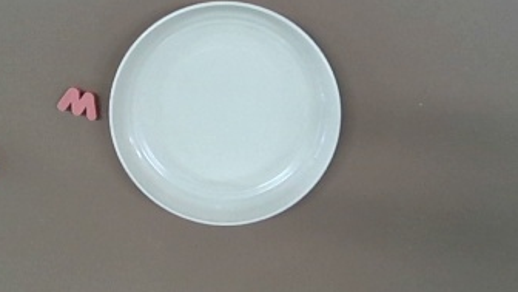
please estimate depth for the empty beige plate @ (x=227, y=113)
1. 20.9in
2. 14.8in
1.
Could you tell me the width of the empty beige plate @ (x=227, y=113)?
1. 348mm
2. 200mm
2.
